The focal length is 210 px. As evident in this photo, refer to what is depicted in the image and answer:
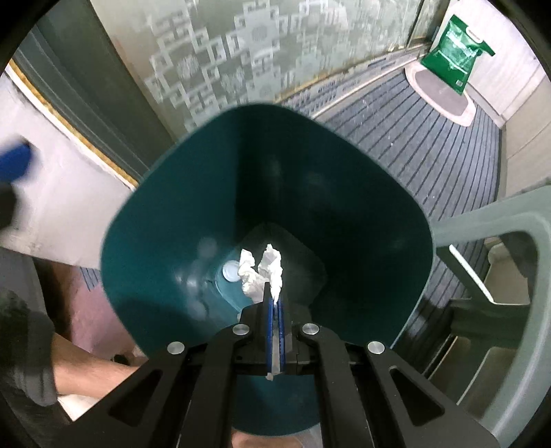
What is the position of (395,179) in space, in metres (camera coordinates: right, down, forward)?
(0.095, -0.042, 0.144)

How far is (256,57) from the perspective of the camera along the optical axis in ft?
0.730

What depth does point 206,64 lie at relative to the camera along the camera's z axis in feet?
0.606

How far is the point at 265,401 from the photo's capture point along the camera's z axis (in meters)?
0.138

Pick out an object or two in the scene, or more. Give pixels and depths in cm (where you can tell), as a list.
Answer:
- crumpled white tissue (260, 276)
- grey-green plastic stool (499, 224)
- bin (172, 214): 19.9 cm
- small white lid (230, 271): 39.1 cm

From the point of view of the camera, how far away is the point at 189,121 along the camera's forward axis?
243mm

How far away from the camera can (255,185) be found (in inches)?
11.24

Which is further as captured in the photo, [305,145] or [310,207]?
[310,207]

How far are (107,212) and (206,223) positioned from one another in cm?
13.6

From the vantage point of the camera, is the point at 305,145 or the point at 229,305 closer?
the point at 305,145

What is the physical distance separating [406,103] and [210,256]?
2.508 feet

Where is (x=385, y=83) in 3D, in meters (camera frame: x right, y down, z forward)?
(0.397, -0.537, 0.546)

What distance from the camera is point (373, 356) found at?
0.058 metres

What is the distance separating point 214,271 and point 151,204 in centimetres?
24.6

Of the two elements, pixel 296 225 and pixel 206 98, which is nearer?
pixel 206 98

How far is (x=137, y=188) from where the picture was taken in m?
0.141

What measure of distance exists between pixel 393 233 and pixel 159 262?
0.247m

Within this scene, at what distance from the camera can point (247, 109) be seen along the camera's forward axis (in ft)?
0.547
